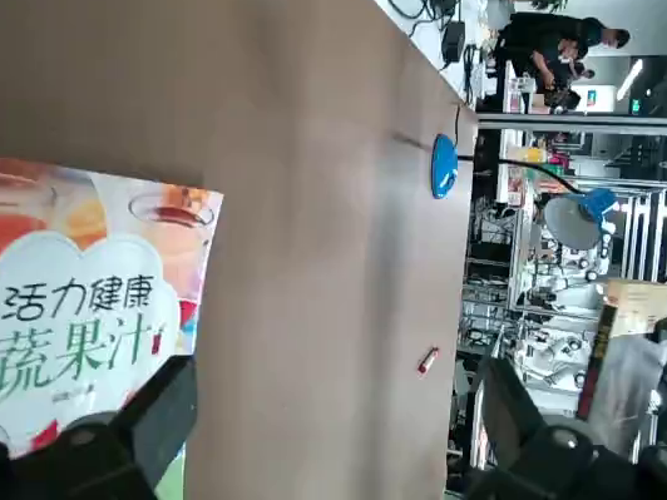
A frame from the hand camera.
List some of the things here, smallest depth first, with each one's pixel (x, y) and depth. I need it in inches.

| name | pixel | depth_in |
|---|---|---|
| blue desk lamp | [576, 221] | 35.2 |
| black power adapter | [453, 44] | 38.6 |

